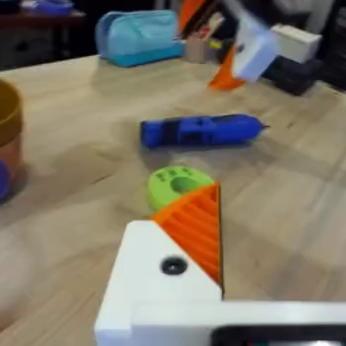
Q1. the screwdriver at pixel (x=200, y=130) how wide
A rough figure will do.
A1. 45 mm

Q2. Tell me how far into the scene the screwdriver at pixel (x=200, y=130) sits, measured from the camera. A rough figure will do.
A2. 522 mm

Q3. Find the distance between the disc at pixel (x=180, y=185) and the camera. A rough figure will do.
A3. 443 mm

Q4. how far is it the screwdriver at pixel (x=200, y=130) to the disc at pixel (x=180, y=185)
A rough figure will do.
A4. 113 mm

